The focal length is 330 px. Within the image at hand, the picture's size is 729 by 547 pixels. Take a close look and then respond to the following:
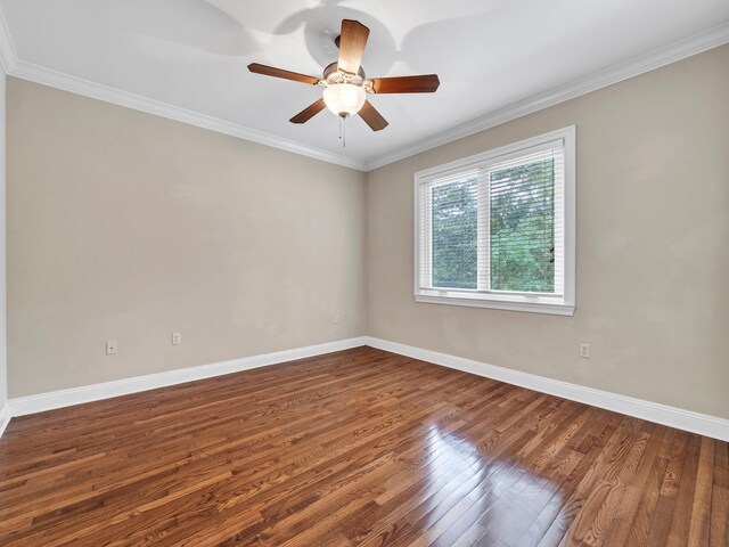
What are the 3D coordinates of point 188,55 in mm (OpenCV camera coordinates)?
(-1309, -1623, 2426)

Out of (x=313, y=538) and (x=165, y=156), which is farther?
(x=165, y=156)

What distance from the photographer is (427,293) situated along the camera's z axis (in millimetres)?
4129

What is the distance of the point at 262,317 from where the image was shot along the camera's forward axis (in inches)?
153

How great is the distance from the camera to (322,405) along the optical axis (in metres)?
2.79

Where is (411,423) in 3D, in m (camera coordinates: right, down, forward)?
(0.35, 1.12, 2.45)

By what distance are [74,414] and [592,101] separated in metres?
4.96

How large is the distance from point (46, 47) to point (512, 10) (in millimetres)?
3199

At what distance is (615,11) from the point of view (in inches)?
79.3

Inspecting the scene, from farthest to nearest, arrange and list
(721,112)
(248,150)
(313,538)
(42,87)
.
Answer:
(248,150) > (42,87) > (721,112) > (313,538)

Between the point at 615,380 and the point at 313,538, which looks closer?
the point at 313,538

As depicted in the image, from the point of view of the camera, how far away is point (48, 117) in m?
2.68

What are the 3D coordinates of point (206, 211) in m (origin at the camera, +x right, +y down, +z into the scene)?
(-1.68, -0.66, 3.47)

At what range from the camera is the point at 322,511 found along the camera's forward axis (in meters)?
1.55

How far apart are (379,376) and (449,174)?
247cm

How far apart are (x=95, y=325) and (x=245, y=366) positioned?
147 centimetres

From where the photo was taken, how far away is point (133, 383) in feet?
9.96

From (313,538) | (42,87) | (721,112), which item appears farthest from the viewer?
(42,87)

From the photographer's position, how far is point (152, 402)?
2826 millimetres

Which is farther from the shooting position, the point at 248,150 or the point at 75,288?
the point at 248,150

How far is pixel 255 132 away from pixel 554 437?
4052 millimetres

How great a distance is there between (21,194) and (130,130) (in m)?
1.00

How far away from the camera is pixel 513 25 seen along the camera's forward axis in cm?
213
